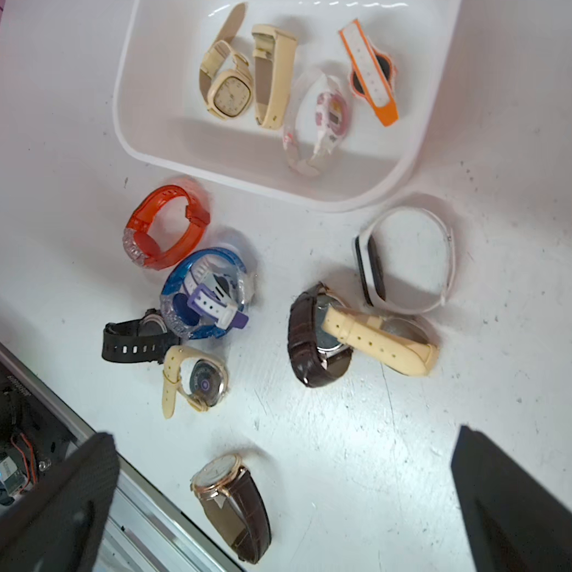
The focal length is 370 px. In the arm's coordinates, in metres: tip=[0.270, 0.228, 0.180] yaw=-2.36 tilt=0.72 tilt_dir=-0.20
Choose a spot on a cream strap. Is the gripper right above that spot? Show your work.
Cream strap: pixel (350, 341)
Where the gripper would land: (392, 362)
Gap right in the image: about -0.023 m
Gap up in the image: about 0.009 m
Image right, in the arm's axes = (cos(yaw), sin(yaw)) = (cos(-2.36), sin(-2.36)) = (-0.710, -0.704)
Image up, in the arm's axes = (-sin(yaw), cos(yaw)) = (0.704, -0.710)
Move = gap right * image right + gap up * image up = -0.023 * (-0.710, -0.704) + 0.009 * (0.704, -0.710) = (0.023, 0.010) m
Goal = tip + move = (0.270, 0.228) + (0.023, 0.010) = (0.293, 0.238) m
Length of the move = sqrt(0.023^2 + 0.010^2) = 0.025 m
Lined up (within 0.02 m)? 0.025 >= 0.02, so no
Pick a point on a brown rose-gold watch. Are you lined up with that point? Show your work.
Brown rose-gold watch: pixel (231, 505)
Where the gripper would land: (392, 362)
Gap right in the image: about -0.121 m
Gap up in the image: about -0.109 m
Image right, in the arm's axes = (cos(yaw), sin(yaw)) = (cos(-2.36), sin(-2.36)) = (-0.710, -0.704)
Image up, in the arm's axes = (-sin(yaw), cos(yaw)) = (0.704, -0.710)
Move = gap right * image right + gap up * image up = -0.121 * (-0.710, -0.704) + (-0.109) * (0.704, -0.710) = (0.009, 0.163) m
Goal = tip + move = (0.270, 0.228) + (0.009, 0.163) = (0.279, 0.391) m
Length of the move = sqrt(0.009^2 + 0.163^2) = 0.163 m
Lined up (within 0.02 m)? 0.163 >= 0.02, so no
